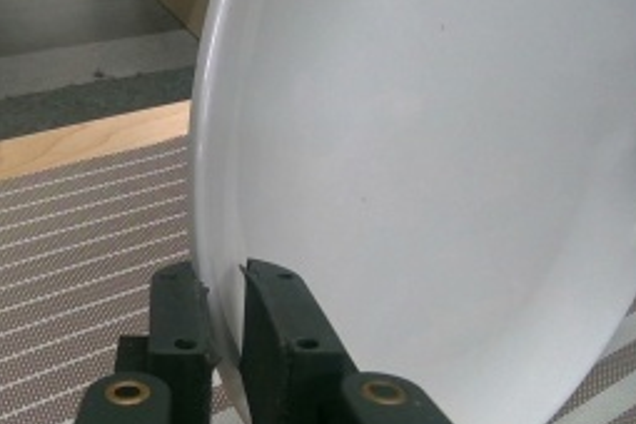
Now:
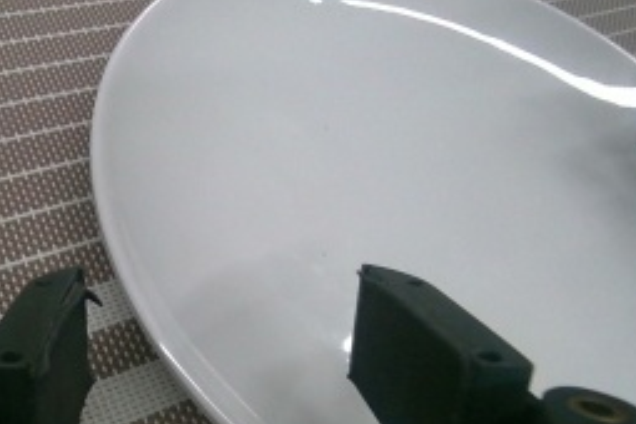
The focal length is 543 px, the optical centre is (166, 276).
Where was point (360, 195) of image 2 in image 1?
hidden
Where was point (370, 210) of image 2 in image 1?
hidden
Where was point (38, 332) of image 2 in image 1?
on the gripper
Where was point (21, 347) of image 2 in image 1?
on the gripper
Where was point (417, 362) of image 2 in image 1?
on the gripper
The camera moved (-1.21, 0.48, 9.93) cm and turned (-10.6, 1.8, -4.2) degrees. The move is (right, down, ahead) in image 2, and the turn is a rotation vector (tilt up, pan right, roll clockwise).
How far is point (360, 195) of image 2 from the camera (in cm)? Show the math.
In image 1: hidden, so can't triangulate
Estimated depth ≈ 14.8 cm
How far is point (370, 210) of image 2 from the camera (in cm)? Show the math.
In image 1: hidden, so can't triangulate
Estimated depth ≈ 14.6 cm
